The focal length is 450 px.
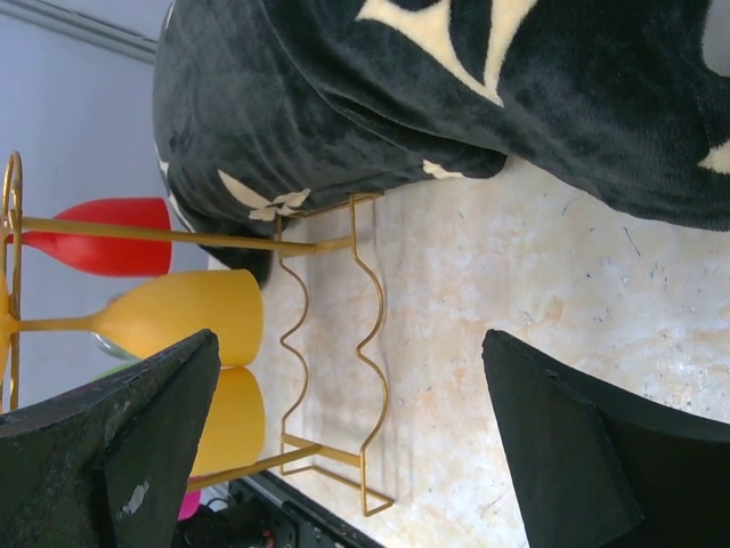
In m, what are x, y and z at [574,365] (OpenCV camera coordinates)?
(0.164, 0.069, 0.348)

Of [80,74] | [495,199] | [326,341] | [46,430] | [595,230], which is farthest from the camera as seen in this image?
[80,74]

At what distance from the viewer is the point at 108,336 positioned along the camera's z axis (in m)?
0.318

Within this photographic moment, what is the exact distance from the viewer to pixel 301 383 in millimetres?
616

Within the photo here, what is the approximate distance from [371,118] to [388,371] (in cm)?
27.8

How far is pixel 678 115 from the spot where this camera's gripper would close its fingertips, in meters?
0.205

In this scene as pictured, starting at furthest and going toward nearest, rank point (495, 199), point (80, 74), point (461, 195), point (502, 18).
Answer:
point (80, 74) → point (461, 195) → point (495, 199) → point (502, 18)

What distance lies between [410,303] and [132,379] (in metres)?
0.392

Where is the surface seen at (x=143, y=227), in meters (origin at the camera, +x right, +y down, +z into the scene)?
(-0.198, -0.045, 0.397)

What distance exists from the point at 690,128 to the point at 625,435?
0.727ft

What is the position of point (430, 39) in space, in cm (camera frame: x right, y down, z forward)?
(3.8, -13.8, 25.7)

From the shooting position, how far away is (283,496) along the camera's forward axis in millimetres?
645

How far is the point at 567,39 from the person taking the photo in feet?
0.719

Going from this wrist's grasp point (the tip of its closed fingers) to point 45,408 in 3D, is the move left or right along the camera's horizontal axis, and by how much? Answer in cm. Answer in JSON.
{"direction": "left", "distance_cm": 5.6}

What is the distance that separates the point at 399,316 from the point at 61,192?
2.074ft

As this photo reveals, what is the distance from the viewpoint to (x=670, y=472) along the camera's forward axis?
0.062 meters

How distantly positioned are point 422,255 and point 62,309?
0.640 m

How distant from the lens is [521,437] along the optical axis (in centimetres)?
11.7

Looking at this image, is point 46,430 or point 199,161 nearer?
point 46,430

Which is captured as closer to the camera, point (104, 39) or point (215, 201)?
point (215, 201)

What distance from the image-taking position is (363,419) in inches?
20.63

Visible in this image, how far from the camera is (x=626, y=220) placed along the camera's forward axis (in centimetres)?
32.4

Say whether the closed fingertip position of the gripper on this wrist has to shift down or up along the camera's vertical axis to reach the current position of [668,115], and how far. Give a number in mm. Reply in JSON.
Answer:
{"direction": "up", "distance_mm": 102}

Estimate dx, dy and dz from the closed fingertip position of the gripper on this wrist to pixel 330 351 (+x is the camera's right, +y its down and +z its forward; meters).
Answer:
(-0.041, 0.074, 0.425)

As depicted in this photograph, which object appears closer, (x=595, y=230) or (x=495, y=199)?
(x=595, y=230)

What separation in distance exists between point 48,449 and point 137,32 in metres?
0.930

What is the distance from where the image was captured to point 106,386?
0.306 ft
